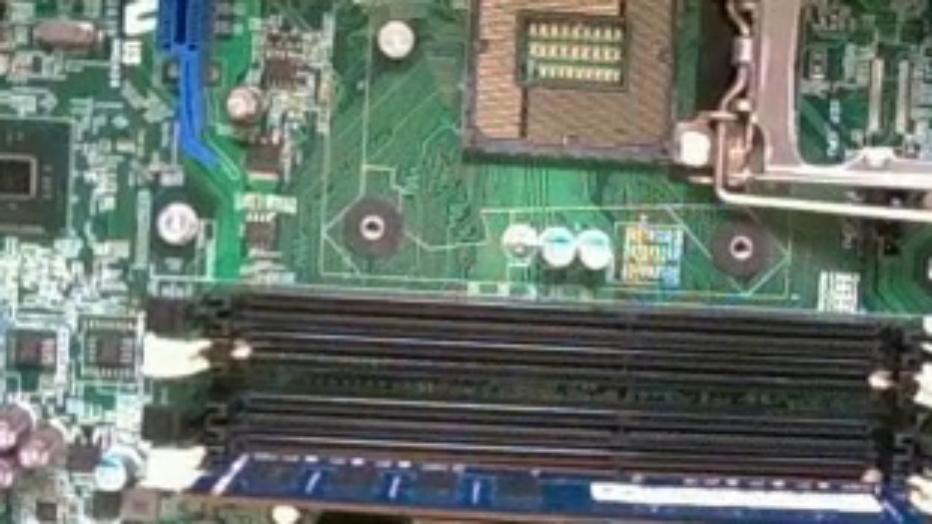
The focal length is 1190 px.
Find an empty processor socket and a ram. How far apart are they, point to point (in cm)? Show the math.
Empty processor socket: pixel (555, 43), depth ≈ 23.8 cm
Ram: pixel (588, 486), depth ≈ 22.4 cm
Gap across the image ≈ 8.6 cm
Depth gap = 23.8 - 22.4 = 1.4 cm
Straight-line distance = sqrt(gap across the image^2 + depth gap^2) = sqrt(8.6^2 + 1.4^2) = 8.7 cm
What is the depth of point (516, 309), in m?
0.235
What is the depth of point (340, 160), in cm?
23.8
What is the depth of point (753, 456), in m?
0.238
